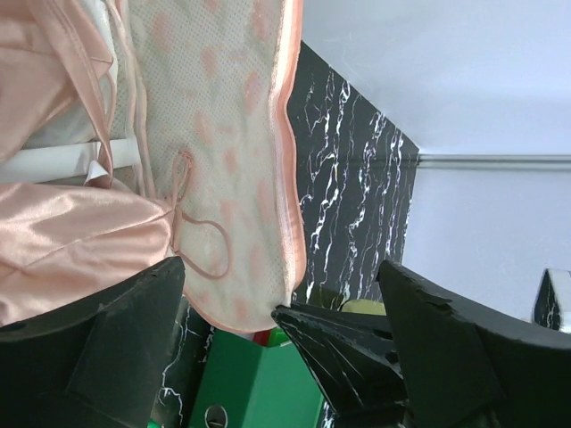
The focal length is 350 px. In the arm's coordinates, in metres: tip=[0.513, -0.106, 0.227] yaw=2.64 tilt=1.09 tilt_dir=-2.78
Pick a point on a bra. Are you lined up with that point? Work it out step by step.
Bra: at (70, 241)
Where the gripper would land if it went straight down: (108, 224)
Error right in the picture ≈ -0.018 m
Error up in the picture ≈ -0.013 m
Picture right, in the arm's axes = (cos(yaw), sin(yaw)) = (cos(2.64), sin(2.64)) = (-0.877, 0.481)
Picture up, in the arm's axes = (-sin(yaw), cos(yaw)) = (-0.481, -0.877)
Move = error right × picture right + error up × picture up = -0.018 × (-0.877, 0.481) + (-0.013) × (-0.481, -0.877) = (0.022, 0.003) m
Target = tip + move = (0.513, -0.106) + (0.022, 0.003) = (0.535, -0.103) m
Length of the move = √(0.022² + 0.003²) = 0.022 m
Lined up (within 0.02 m)? 0.022 ≥ 0.02, so no
